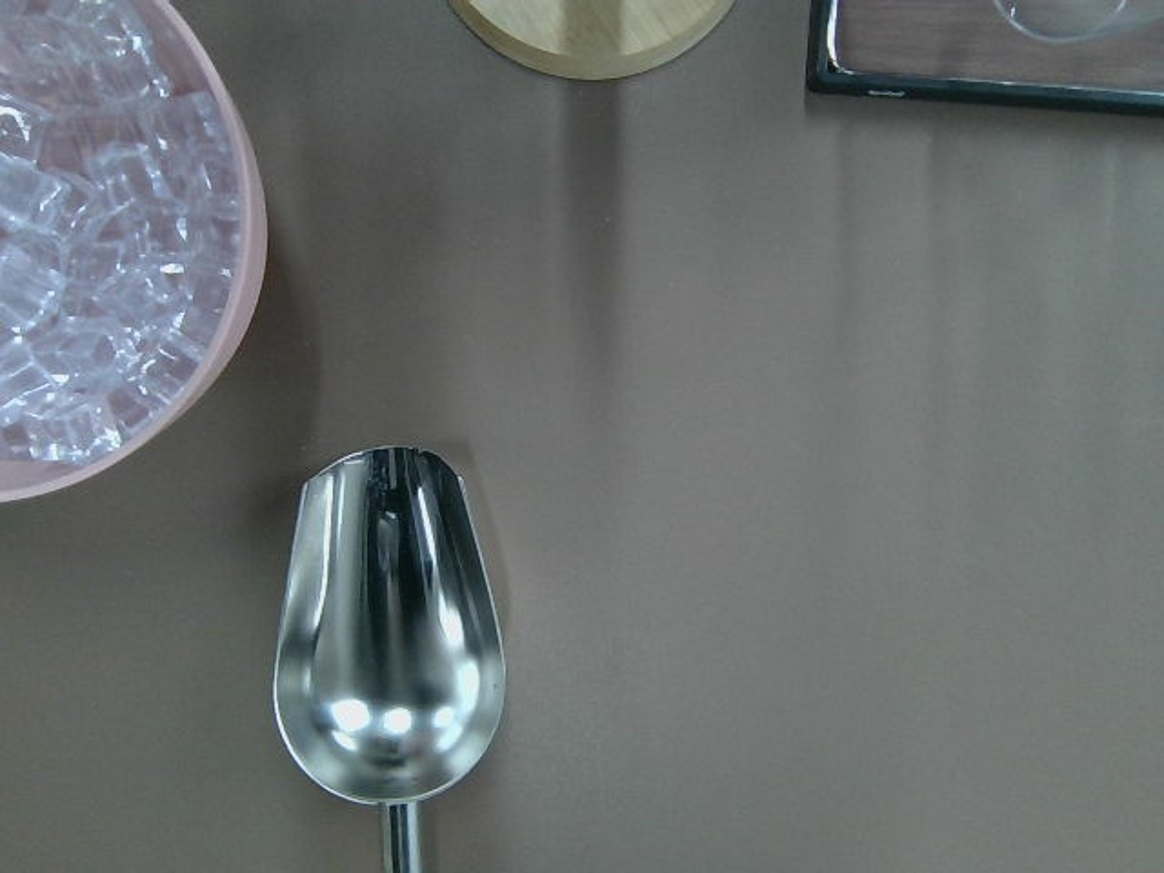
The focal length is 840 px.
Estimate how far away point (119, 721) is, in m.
0.391
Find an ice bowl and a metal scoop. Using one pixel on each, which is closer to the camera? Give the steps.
Ice bowl: at (131, 191), depth ≈ 32.2 cm
Metal scoop: at (390, 664), depth ≈ 35.8 cm
Depths: 32.2 < 35.8
Answer: ice bowl
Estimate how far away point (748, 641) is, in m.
0.394
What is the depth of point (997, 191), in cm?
37.8
